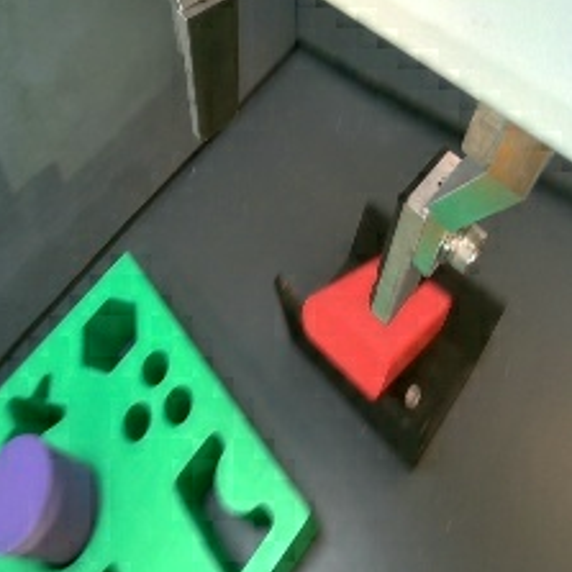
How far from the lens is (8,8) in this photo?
36.7 cm

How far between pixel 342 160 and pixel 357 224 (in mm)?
65

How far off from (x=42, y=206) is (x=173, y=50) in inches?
7.33

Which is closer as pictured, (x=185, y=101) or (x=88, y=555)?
(x=88, y=555)

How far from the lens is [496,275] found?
0.334 metres

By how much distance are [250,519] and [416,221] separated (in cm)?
22.3

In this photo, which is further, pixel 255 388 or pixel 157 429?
pixel 255 388

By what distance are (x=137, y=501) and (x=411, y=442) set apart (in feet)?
0.588

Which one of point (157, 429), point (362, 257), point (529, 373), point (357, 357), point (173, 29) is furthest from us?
point (173, 29)

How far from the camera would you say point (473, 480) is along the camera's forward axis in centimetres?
27.9

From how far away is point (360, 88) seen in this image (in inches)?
17.77

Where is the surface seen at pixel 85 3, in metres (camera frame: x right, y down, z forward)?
(-0.204, -0.217, 0.394)

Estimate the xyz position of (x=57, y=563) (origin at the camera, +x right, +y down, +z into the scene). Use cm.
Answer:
(-14.7, 13.4, 25.1)

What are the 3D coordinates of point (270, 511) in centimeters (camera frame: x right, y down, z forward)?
(-1.0, 10.3, 24.6)

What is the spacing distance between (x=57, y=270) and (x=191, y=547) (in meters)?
0.269

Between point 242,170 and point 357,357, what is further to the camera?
point 242,170

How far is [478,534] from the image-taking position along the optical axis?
26.6 cm

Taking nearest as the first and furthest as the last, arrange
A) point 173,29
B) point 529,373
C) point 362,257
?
point 529,373
point 362,257
point 173,29

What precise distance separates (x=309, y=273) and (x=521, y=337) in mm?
172

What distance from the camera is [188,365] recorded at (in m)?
0.294

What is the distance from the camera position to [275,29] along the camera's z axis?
479 millimetres

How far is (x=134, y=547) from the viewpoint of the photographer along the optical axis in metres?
0.250

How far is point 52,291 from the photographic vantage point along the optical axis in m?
0.398
